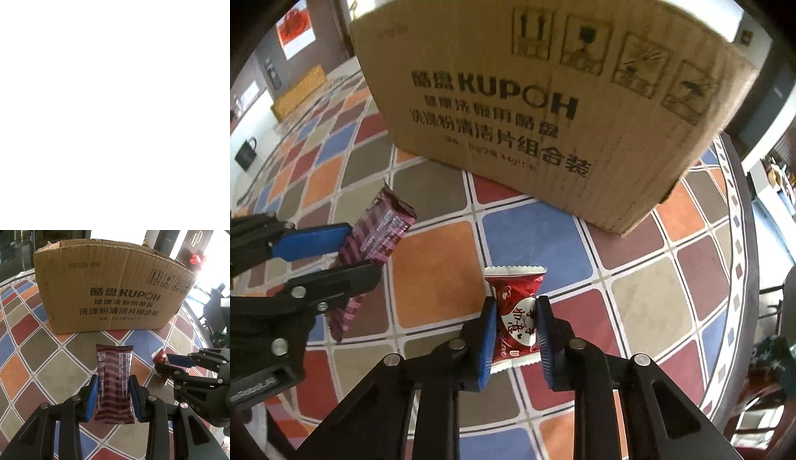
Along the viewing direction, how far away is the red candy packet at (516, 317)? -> approximately 107 mm
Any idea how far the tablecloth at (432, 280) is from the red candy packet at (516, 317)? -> approximately 68 mm
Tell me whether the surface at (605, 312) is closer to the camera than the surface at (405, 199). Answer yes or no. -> yes
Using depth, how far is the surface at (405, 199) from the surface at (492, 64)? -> approximately 131 mm
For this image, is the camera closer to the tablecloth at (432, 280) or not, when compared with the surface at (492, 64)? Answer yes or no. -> no
